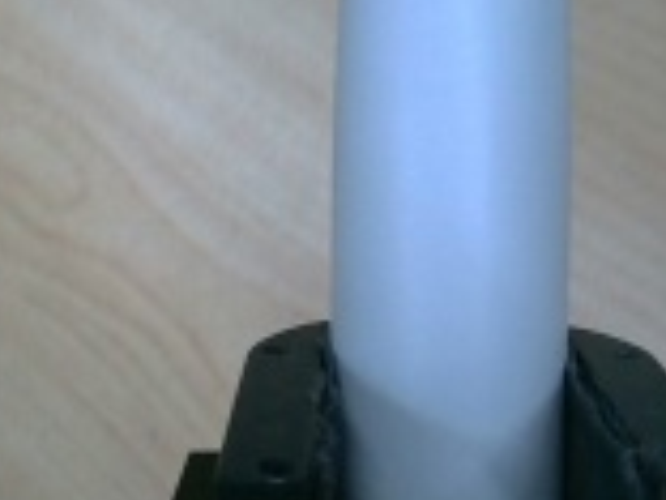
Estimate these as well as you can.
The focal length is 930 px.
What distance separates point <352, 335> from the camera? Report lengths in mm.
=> 91
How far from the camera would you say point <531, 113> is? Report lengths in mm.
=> 88
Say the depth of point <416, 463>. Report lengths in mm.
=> 86
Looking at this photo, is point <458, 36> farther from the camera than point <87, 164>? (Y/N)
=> N.
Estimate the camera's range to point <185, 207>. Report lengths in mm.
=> 177
